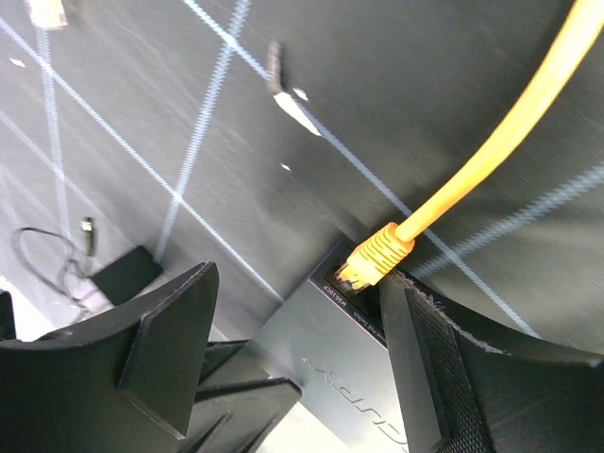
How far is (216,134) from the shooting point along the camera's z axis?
163mm

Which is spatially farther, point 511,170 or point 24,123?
point 24,123

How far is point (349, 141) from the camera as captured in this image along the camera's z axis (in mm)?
127

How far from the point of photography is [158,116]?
17.9cm

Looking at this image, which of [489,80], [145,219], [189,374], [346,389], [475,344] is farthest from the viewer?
[145,219]

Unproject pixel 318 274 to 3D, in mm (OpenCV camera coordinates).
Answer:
(6, 19, 144)

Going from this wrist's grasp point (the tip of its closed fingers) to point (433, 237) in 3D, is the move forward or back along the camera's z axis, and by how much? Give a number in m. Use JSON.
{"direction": "back", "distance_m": 0.020}

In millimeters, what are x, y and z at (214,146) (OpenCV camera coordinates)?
(-40, -36, 168)

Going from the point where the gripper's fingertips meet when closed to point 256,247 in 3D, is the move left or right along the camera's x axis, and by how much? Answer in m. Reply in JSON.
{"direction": "left", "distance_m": 0.022}

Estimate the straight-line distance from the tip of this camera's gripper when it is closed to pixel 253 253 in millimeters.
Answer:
55

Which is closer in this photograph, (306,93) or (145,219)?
(306,93)

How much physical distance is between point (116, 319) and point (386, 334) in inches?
3.71

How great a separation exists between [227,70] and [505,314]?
13.5 centimetres

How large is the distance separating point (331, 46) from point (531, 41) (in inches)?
2.10

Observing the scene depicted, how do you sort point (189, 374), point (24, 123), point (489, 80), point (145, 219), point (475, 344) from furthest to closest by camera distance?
1. point (24, 123)
2. point (145, 219)
3. point (189, 374)
4. point (489, 80)
5. point (475, 344)

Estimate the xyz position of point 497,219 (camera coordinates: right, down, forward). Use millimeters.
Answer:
(59, -2, 112)

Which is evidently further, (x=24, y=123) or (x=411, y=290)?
(x=24, y=123)

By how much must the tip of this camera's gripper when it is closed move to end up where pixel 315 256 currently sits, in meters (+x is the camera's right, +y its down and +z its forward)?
(0.008, -0.004, 0.021)

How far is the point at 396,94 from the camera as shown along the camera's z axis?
0.109 metres

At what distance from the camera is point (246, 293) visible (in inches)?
8.98

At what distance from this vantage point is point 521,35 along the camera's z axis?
0.278ft

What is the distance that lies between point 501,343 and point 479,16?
0.075m

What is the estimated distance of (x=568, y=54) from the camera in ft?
0.250

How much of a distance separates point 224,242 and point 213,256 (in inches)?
0.81

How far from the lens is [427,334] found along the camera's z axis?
3.81 inches

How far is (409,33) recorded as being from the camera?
98 millimetres

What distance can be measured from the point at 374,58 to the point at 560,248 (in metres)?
0.077
